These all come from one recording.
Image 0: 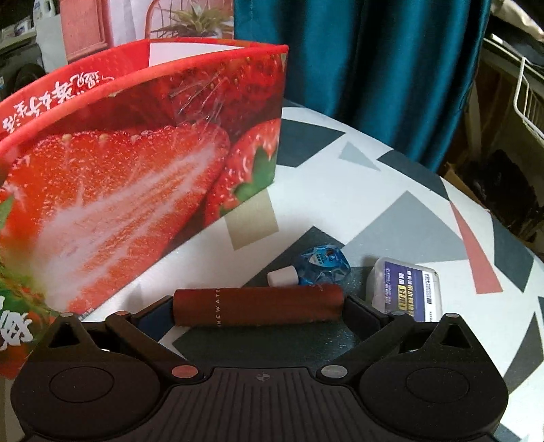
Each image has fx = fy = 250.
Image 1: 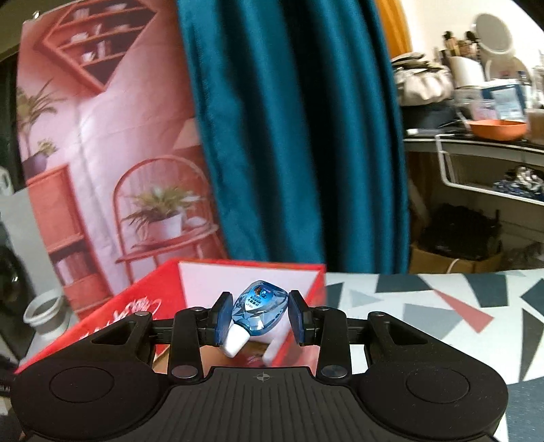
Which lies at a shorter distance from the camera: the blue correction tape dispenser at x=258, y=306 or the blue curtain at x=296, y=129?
the blue correction tape dispenser

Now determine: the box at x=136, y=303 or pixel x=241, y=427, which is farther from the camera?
the box at x=136, y=303

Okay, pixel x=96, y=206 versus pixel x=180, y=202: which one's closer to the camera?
pixel x=96, y=206

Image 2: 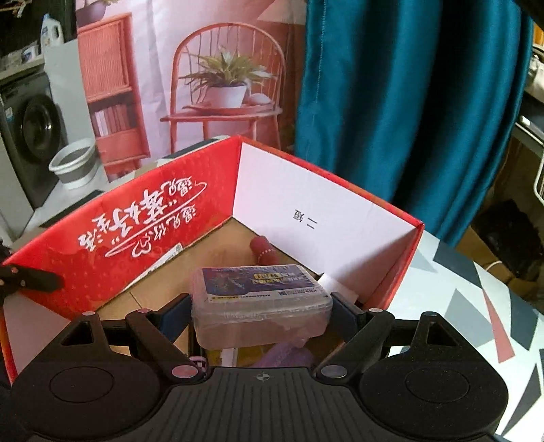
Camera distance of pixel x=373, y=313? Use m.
0.092 meters

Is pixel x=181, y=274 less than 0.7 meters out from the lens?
yes

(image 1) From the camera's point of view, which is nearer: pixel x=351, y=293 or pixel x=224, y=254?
pixel x=351, y=293

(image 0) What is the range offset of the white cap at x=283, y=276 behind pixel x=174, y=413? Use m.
0.123 meters

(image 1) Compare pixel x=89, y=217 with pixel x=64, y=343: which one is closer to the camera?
pixel x=64, y=343

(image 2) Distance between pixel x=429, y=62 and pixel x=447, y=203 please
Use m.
0.259 meters

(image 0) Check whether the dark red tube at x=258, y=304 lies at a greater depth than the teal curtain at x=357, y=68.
no

